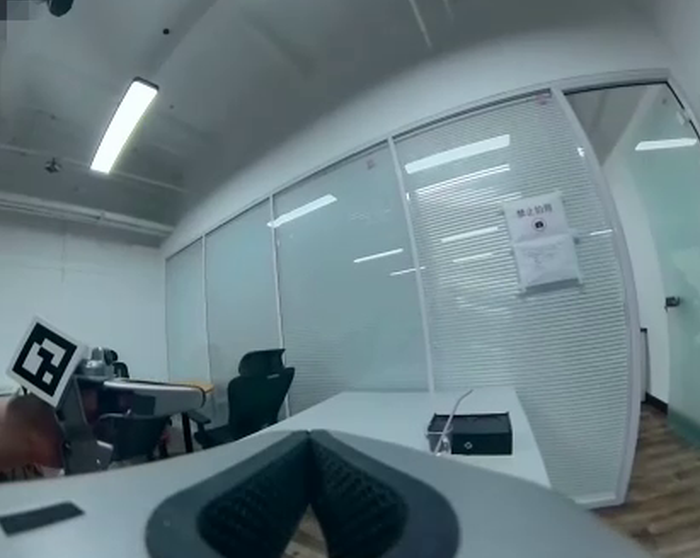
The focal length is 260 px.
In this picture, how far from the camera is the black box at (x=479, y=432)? 0.63 meters.
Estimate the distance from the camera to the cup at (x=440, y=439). 0.62 meters.
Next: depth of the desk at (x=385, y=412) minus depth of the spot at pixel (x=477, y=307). -0.24 meters.
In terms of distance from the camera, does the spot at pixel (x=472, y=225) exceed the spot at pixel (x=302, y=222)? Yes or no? No.
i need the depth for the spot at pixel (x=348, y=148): 1.85 meters.
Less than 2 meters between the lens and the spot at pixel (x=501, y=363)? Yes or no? Yes.
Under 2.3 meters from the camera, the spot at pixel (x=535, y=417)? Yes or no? Yes.
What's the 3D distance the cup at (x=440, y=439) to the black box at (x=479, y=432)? 0.12 meters.
